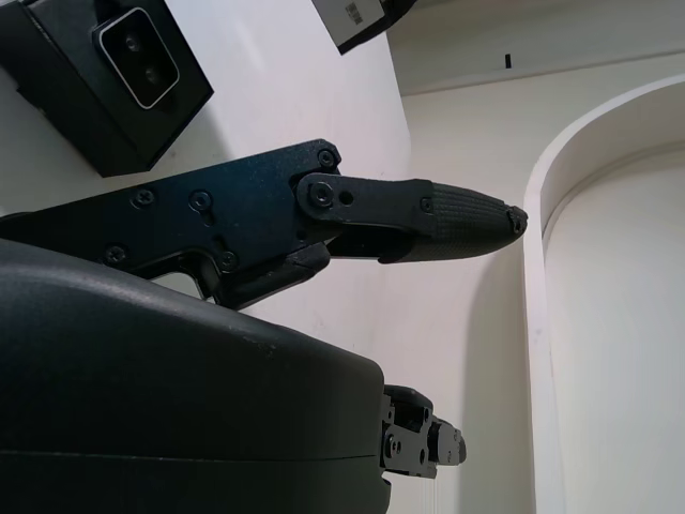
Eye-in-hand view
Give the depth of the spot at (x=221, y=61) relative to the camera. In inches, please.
13.5 inches
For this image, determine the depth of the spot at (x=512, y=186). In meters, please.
1.200 meters
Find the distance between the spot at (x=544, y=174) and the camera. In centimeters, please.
89.0 centimeters
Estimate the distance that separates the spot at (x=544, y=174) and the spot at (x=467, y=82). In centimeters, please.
84.6 centimeters
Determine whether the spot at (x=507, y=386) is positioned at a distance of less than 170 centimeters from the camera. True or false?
true
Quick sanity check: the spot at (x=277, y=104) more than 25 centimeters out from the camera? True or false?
true
